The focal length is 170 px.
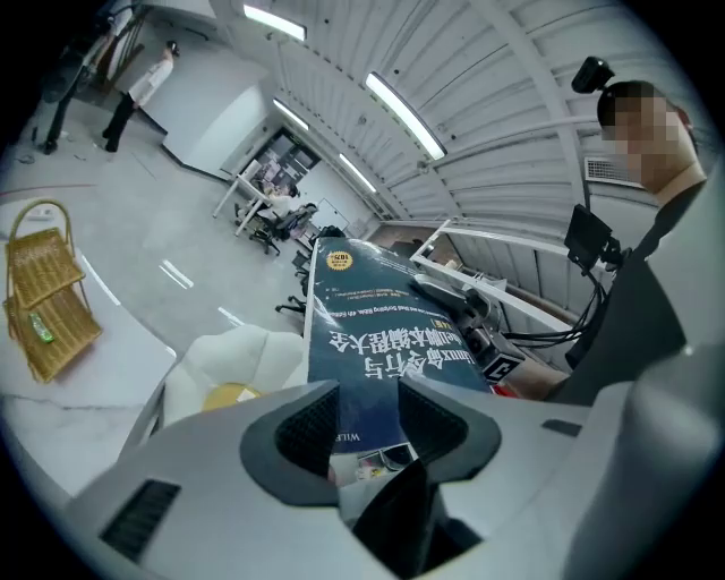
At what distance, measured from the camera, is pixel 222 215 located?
2.352 metres

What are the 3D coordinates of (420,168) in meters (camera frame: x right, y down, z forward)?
(0.766, -1.764, 2.028)

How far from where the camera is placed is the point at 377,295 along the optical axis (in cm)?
18.0

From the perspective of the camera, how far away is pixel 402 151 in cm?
247.3

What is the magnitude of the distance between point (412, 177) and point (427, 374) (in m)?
3.783

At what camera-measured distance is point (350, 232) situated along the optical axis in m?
4.543

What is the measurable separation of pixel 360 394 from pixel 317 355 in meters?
0.042

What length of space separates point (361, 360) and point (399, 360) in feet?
0.097

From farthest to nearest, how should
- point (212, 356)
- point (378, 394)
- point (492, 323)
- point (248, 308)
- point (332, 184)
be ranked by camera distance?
point (332, 184) > point (248, 308) > point (212, 356) > point (492, 323) > point (378, 394)

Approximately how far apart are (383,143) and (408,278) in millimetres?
3698

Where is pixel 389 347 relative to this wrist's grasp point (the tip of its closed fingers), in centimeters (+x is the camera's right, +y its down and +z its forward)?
(1.1, -1.0, 2.6)

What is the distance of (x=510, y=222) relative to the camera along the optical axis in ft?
6.280

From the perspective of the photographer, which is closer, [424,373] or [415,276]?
[424,373]

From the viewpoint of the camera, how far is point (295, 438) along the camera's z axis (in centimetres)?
6.5

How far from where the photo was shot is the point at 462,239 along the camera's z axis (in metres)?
1.621

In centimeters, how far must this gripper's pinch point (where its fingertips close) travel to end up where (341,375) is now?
2.6

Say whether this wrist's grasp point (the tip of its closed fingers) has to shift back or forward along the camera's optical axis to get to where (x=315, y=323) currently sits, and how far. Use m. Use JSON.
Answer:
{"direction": "forward", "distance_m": 0.032}

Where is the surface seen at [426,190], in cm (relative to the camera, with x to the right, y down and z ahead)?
(119.9, -205.1, 300.6)

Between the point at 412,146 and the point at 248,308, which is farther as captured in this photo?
the point at 412,146

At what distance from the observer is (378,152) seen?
2.949m

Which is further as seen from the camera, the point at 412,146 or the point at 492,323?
the point at 412,146

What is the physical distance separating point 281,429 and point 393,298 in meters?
0.149

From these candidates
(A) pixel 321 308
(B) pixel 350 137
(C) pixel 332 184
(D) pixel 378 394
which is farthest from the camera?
(C) pixel 332 184

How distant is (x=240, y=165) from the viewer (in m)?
3.779

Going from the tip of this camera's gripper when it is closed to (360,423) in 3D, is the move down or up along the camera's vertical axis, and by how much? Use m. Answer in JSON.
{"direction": "down", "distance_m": 0.028}

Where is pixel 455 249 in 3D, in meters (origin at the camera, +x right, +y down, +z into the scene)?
(1.078, -0.531, 1.890)

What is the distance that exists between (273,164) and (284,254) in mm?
1748
